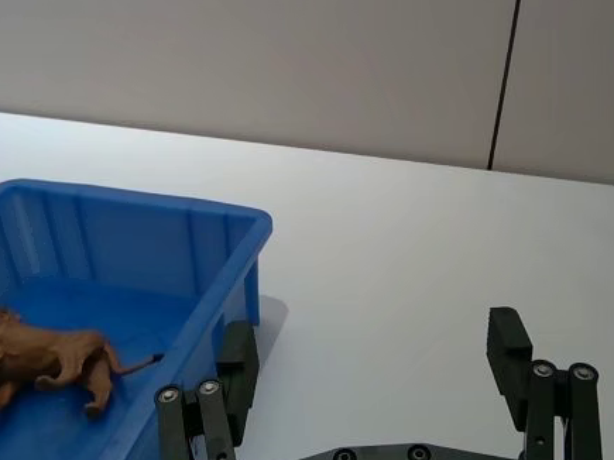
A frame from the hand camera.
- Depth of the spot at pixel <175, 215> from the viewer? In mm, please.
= 342
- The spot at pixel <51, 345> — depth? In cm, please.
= 30.9
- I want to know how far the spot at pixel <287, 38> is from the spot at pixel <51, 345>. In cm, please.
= 35.3
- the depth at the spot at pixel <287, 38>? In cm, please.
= 53.4
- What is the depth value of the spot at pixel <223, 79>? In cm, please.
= 57.5
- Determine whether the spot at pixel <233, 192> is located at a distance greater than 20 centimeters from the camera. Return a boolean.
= true
